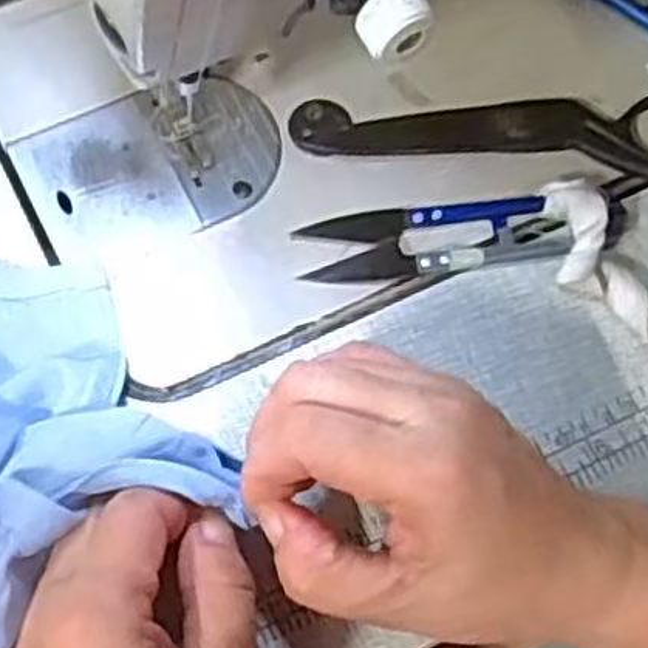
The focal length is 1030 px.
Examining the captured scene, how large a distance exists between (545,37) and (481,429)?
0.205 metres

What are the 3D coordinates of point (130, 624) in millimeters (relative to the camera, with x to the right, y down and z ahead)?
(-51, 78, 262)

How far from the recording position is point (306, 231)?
38.6cm

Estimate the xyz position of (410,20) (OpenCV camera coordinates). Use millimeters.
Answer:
(21, -77, 272)

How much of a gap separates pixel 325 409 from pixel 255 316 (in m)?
0.100

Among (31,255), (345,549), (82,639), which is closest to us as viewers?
(82,639)

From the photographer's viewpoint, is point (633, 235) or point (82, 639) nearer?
point (82, 639)

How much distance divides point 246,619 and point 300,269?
14.4 cm

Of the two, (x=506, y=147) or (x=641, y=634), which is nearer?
(x=641, y=634)

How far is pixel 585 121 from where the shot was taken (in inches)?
16.30

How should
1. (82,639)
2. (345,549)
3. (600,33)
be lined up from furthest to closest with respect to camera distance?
(600,33) → (345,549) → (82,639)

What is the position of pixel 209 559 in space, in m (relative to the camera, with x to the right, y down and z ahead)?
(-0.033, 0.068, 0.293)

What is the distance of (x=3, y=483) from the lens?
0.309m

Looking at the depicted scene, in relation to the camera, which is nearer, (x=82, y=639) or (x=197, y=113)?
(x=82, y=639)

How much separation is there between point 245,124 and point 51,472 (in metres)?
0.166

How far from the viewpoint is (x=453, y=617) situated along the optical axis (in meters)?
0.286

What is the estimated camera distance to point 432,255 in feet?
1.262

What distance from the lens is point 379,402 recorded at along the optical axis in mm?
286

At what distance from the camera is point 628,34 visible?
0.432 metres

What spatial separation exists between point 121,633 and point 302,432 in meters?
0.071

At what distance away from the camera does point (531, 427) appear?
1.224ft

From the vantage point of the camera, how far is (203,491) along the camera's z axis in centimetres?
29.7

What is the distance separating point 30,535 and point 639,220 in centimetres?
25.7
